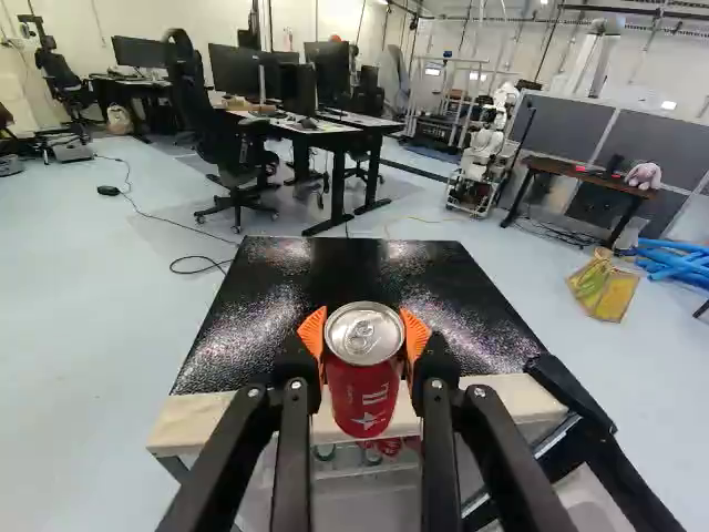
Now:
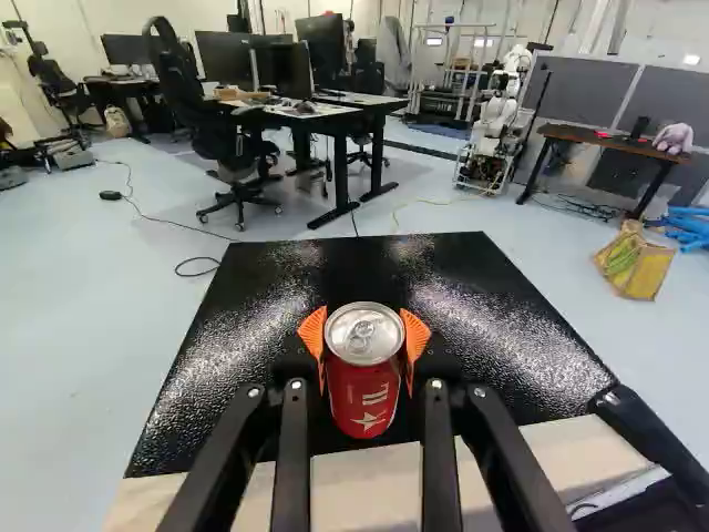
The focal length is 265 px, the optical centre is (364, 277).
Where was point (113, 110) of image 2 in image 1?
[116, 108]
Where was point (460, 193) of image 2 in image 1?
[448, 213]
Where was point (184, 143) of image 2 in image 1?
[184, 146]
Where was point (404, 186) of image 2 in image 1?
[397, 203]
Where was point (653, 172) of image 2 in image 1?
[624, 205]
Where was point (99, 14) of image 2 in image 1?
[110, 15]
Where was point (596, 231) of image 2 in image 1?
[571, 256]
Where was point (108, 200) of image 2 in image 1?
[105, 194]
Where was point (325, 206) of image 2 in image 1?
[320, 216]
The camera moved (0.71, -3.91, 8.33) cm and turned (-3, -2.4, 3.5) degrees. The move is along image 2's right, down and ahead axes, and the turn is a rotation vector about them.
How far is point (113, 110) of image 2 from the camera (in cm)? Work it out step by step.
Same point in image 1: (116, 108)
Lens distortion: too large to triangulate
Depth: about 386.4 cm
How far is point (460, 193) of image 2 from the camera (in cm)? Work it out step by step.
Same point in image 1: (448, 213)
Lens distortion: small
Without the rotation = (448, 213) rotated by (3, 2.4, -3.5) degrees = (457, 192)
Parallax in x = 457 - 460 = -3 px, too small to triangulate
Depth: about 278.3 cm
